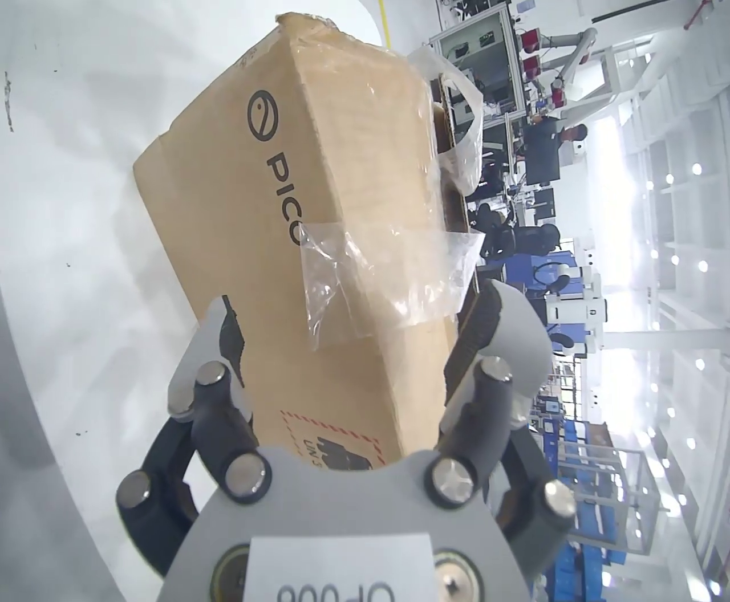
Prompt: Estimate how far the crumpled tape at pixel [377, 275] lies from pixel [236, 409] in the physical scene. [meters] Leave out the unit.
Response: 0.078

Prompt: How far away does the crumpled tape at pixel [377, 275] sit from the point where this was shot? [meters] Leave out the unit.
Response: 0.126

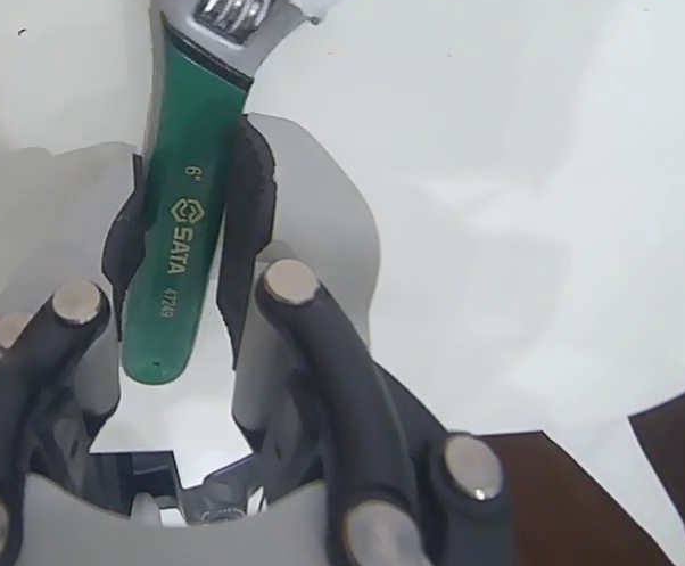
Prompt: Estimate how far pixel [403, 108] lies from pixel [348, 46] in the physical scene. [meters] Leave out the unit.
Response: 0.020

Prompt: How far away does pixel [488, 91] sit from the point where this was shot? [meters] Leave out the unit.
Response: 0.123

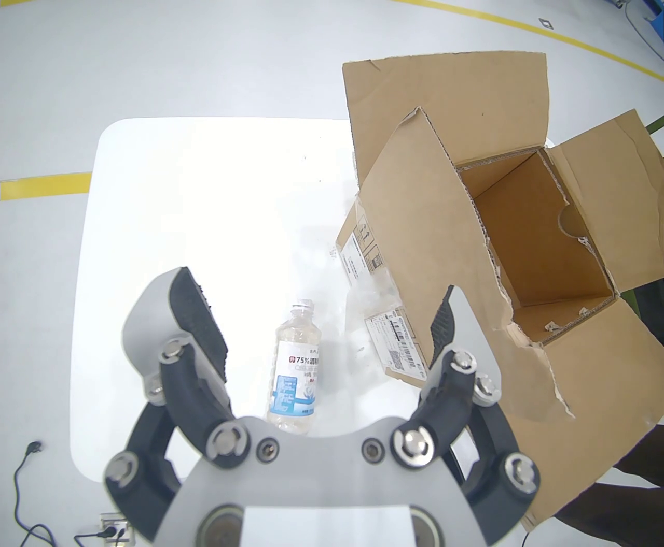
Prompt: Estimate how far pixel [276, 112] lies from pixel [142, 105] in the physical scene. [meters] Leave out the unit.
Response: 0.644

Prompt: How far away does pixel [88, 306] sit from the point where this was shot? [meters] Leave out the unit.
Response: 0.353

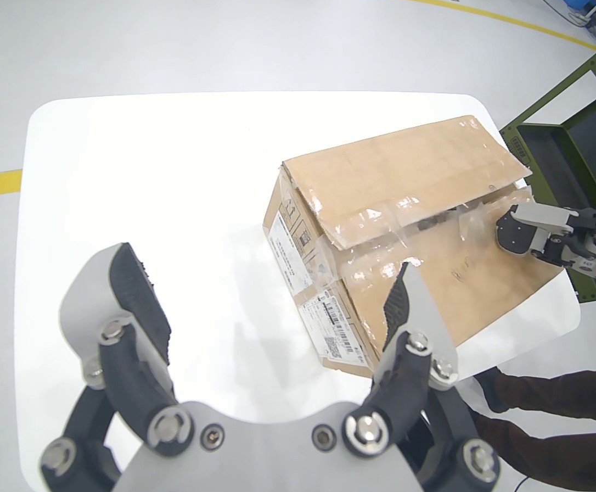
Prompt: Estimate how far pixel [342, 54] lies from pixel [268, 8] in the physical scene. [meters] Leave out the unit.
Response: 0.575

Prompt: How far away does the box at pixel [423, 207] sit from the point where this was shot? [meters] Leave out the unit.
Response: 0.290

